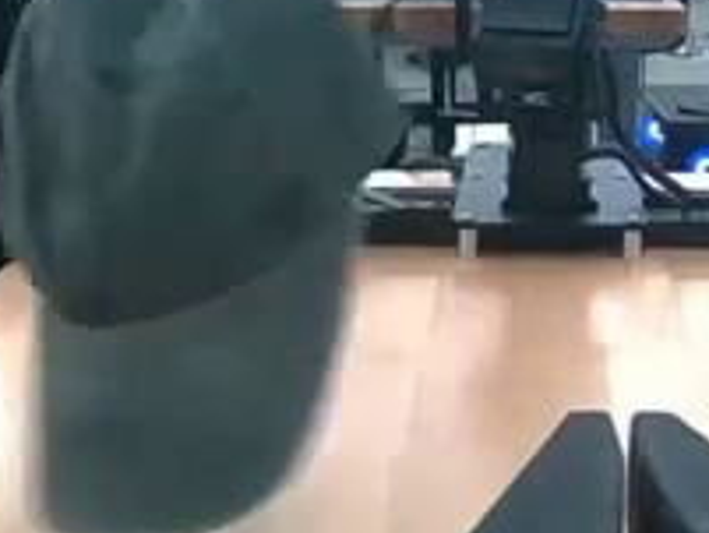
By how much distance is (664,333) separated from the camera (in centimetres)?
63.5

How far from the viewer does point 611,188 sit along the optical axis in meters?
0.812

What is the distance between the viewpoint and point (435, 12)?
75.6cm

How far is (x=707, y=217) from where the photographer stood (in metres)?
0.780

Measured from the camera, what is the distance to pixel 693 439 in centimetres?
9.4

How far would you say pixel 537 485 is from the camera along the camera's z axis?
0.085 m
